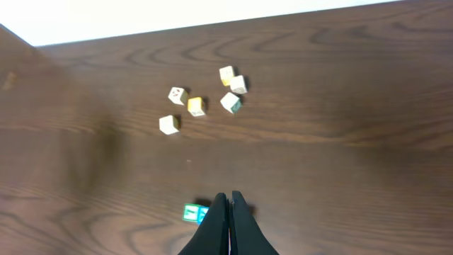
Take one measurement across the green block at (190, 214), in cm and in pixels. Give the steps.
Real size: about 3.1 cm
Opposite edges: (189, 221), (192, 204)
Size in the image = sqrt((192 - 189)^2 + (221 - 204)^2) = 17 px
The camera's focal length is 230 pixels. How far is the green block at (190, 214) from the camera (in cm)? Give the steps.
Depth = focal length * real size / size in the image = 230 * 3.1 / 17 = 41.9 cm
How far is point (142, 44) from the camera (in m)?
0.712
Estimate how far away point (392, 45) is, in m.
0.463
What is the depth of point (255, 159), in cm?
45.5
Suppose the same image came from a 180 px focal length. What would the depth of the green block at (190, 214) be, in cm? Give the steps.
Depth = focal length * real size / size in the image = 180 * 3.1 / 17 = 32.8 cm
